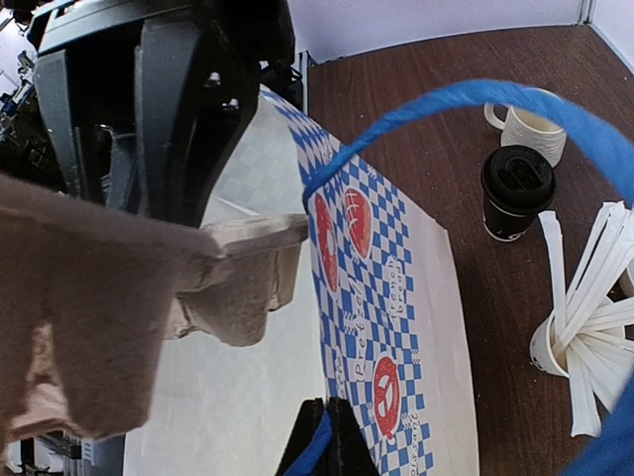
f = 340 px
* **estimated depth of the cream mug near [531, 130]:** 0.367 metres
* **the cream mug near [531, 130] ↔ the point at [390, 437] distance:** 0.407 metres
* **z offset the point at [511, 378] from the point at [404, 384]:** 0.167 metres
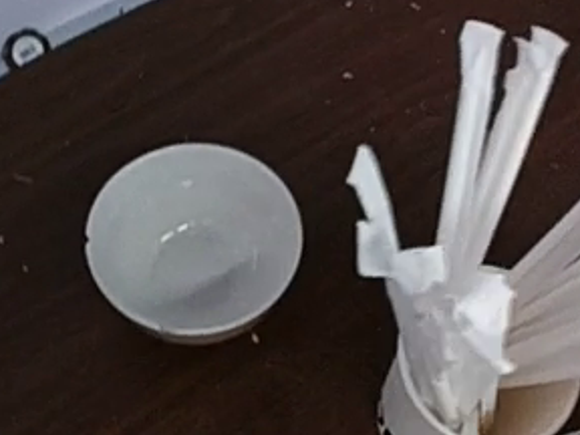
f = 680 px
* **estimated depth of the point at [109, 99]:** 0.485 metres
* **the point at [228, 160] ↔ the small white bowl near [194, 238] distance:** 0.054 metres
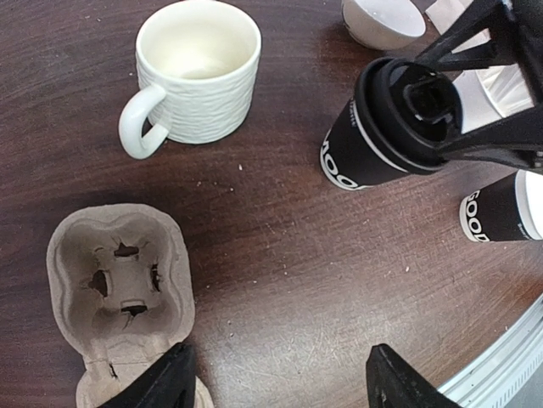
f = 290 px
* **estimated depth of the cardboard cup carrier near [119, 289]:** 0.198 metres
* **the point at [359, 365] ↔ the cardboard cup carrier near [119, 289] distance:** 0.225 metres
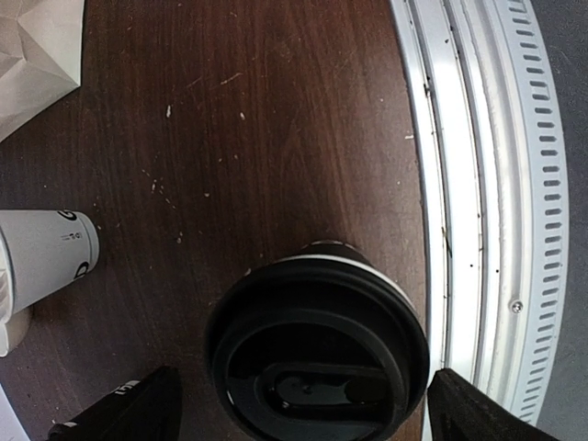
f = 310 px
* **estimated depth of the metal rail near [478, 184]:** 0.195 metres
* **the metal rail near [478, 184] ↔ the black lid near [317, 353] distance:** 0.173 metres
